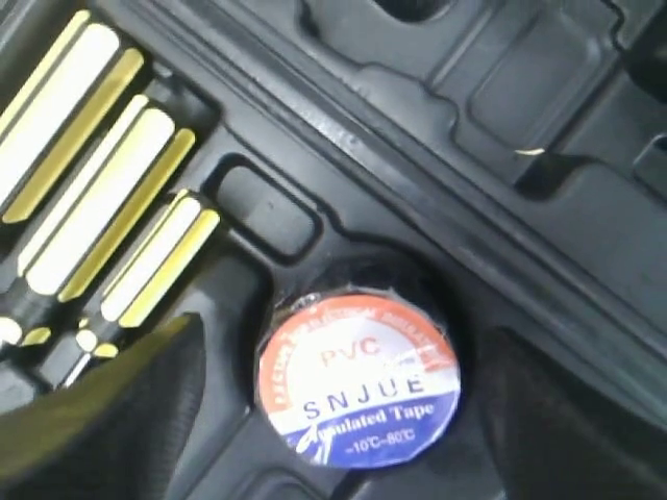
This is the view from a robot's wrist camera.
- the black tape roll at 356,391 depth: 128 mm.
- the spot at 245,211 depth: 152 mm.
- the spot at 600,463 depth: 71 mm.
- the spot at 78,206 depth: 141 mm.
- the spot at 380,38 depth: 145 mm.
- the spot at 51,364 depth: 151 mm.
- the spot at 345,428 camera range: 129 mm.
